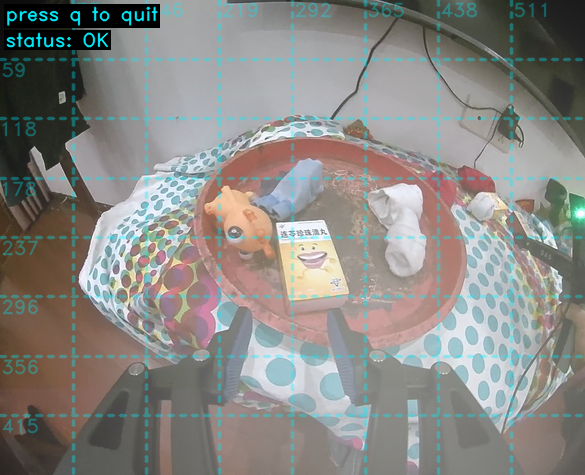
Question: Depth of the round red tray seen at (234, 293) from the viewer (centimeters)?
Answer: Measured from the camera, the round red tray seen at (234, 293) is 16.2 cm away.

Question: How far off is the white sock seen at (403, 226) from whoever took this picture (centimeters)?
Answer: The z-distance from the camera to the white sock seen at (403, 226) is 21.3 cm.

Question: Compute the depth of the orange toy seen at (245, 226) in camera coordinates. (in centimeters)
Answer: Relative to the camera, the orange toy seen at (245, 226) sits at a depth of 19.1 cm.

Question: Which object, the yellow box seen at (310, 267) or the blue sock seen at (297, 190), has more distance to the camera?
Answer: Depth comparison of the yellow box seen at (310, 267) and the blue sock seen at (297, 190): the farther is the blue sock.

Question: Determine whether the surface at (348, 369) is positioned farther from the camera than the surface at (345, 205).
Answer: No

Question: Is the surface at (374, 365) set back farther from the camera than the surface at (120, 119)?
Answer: No

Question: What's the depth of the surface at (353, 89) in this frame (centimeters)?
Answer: From where the picture was taken, the surface at (353, 89) is about 37.1 cm away.

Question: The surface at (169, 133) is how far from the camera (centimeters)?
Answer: The z-distance from the camera to the surface at (169, 133) is 56.0 cm.

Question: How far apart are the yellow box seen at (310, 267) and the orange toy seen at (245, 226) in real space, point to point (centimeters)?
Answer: The vector from the yellow box seen at (310, 267) to the orange toy seen at (245, 226) has a length of 6.6 cm.

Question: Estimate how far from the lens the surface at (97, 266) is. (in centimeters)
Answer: Looking through the camera, the surface at (97, 266) is about 33.1 cm away.

